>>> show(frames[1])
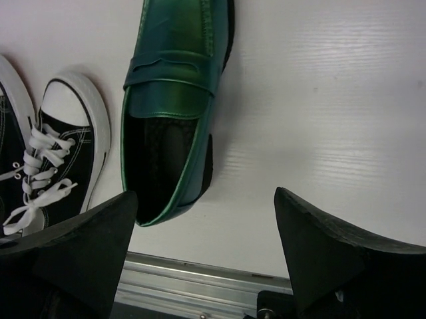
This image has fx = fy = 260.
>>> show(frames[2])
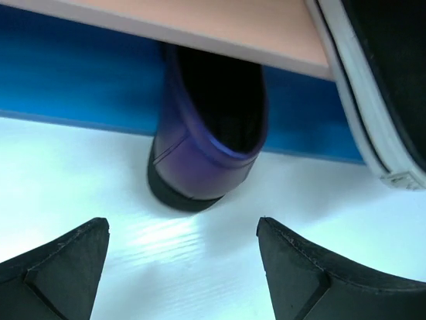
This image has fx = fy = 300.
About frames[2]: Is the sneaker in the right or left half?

Right

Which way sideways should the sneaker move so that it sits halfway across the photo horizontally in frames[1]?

Right

